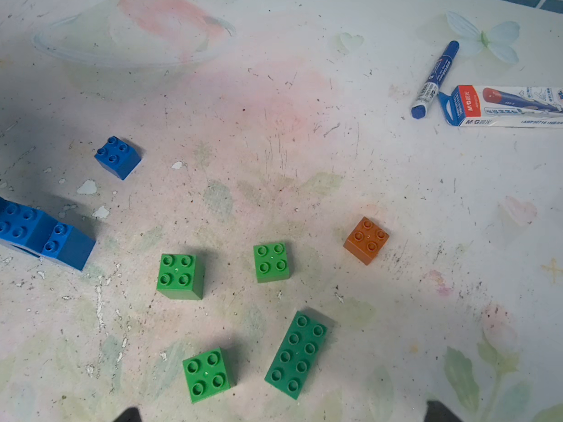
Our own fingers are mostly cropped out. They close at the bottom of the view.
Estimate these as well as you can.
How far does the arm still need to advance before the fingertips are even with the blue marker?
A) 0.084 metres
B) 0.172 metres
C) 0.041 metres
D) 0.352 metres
D)
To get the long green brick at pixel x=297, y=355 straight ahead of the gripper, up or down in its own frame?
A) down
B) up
A)
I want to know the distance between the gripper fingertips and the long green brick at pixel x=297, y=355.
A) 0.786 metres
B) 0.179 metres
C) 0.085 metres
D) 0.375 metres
B)
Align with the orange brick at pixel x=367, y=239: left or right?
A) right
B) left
A)
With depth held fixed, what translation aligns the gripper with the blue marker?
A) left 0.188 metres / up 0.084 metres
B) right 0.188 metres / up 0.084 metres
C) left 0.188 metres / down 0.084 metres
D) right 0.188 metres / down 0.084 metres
B)
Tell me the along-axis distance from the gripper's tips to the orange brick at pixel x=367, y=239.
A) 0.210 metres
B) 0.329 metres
A)
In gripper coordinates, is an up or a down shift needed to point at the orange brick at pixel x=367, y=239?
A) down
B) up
A)
